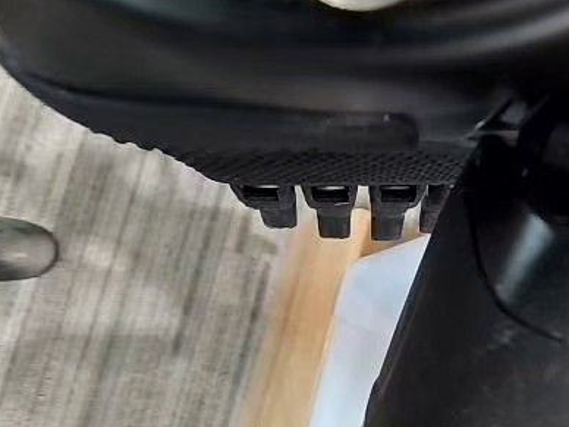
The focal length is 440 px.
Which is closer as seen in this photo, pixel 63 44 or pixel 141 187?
pixel 63 44

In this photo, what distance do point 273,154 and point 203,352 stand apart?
51.9 cm

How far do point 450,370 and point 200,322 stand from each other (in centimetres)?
52.9

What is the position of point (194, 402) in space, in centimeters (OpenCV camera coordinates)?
(-11.0, 23.4, 55.7)

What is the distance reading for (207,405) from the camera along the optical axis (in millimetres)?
561

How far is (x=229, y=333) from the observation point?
577 millimetres

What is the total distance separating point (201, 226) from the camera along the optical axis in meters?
0.580

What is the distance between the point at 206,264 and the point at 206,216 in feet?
0.197

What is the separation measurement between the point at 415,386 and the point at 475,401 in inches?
0.46

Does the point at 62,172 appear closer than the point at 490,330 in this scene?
No

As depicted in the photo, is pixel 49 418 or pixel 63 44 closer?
pixel 63 44

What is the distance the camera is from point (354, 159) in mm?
95

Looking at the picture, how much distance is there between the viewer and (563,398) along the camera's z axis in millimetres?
58

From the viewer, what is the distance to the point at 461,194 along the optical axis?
6.9 centimetres

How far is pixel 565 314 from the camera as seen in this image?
0.180ft

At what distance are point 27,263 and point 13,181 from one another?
0.086 m

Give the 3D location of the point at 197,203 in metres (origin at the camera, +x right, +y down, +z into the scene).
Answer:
(-0.103, -0.010, 0.581)

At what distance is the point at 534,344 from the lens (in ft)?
0.190

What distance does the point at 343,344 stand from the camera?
45.8 cm

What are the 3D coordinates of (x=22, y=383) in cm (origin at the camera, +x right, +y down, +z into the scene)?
(-27.2, 18.3, 51.4)
